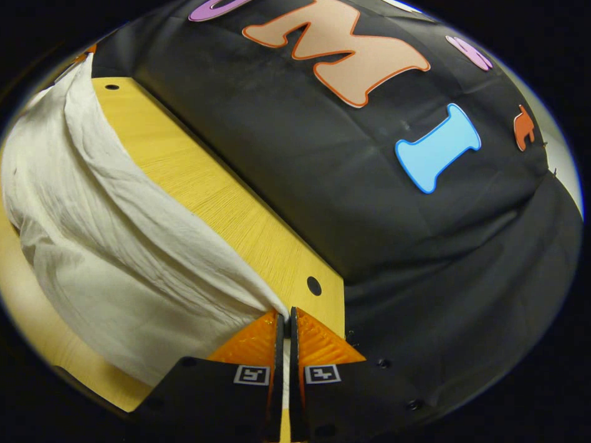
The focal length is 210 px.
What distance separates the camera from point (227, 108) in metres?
0.356

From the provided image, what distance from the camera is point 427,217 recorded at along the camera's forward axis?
0.474 m

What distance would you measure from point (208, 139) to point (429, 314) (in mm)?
971

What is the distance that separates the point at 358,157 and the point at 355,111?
0.118m

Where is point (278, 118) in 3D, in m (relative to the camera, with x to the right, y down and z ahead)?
(-0.033, -0.246, 0.365)

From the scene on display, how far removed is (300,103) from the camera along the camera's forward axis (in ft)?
1.124

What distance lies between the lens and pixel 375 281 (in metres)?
0.663

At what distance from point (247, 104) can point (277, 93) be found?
72mm

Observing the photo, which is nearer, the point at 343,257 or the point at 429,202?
the point at 429,202

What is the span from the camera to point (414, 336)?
1.767 feet

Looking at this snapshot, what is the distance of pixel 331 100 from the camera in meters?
0.331

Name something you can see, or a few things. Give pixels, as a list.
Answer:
- trousers (104, 246)

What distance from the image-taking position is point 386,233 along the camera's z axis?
51.1cm

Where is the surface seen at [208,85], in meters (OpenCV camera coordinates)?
(-0.188, -0.350, 0.314)

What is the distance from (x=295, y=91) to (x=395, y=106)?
0.711 feet

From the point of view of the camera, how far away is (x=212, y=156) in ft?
1.421

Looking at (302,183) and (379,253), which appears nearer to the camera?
(302,183)

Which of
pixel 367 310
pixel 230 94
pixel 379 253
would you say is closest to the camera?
pixel 230 94
